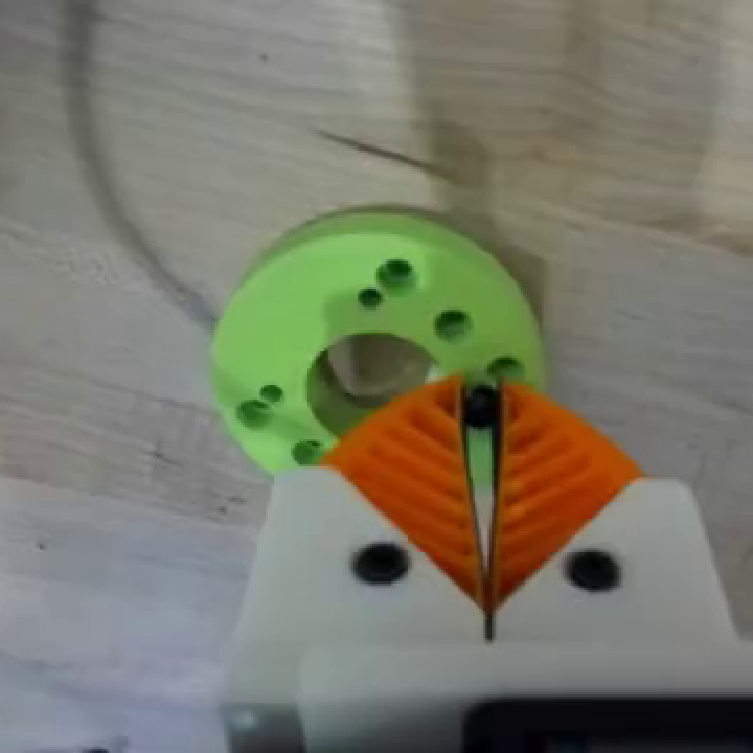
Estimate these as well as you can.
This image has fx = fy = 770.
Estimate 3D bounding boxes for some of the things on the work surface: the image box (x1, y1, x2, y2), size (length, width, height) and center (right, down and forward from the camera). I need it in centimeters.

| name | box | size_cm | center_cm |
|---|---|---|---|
| green plastic ring | [211, 213, 546, 471] | [8.6, 5.4, 3.6] | [-0.7, -1.2, 19.8] |

